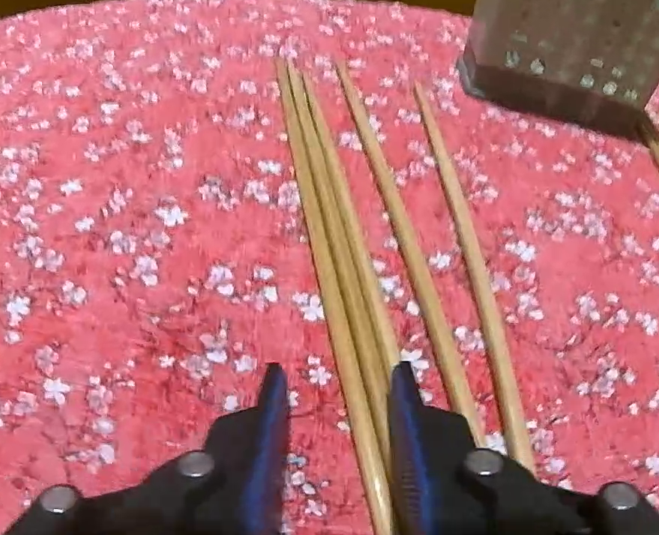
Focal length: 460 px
Given the counter at 4,240 and the spot at 293,494, the farther one from the lens is the counter at 4,240.
A string stretched from the spot at 345,49 to the counter at 4,240 would measure 23.2 cm.
A straight line from the spot at 624,441 to the spot at 614,445 would be 0.5 cm long.
Checking the spot at 624,441 against the spot at 573,161, the farther from the camera turns out to be the spot at 573,161.
In this image, the depth of the spot at 116,49 is roughly 26.5 cm.
The spot at 345,49 has a depth from the camera of 27.9 cm.
distance from the spot at 573,161 to the spot at 9,105 is roughly 34.0 cm
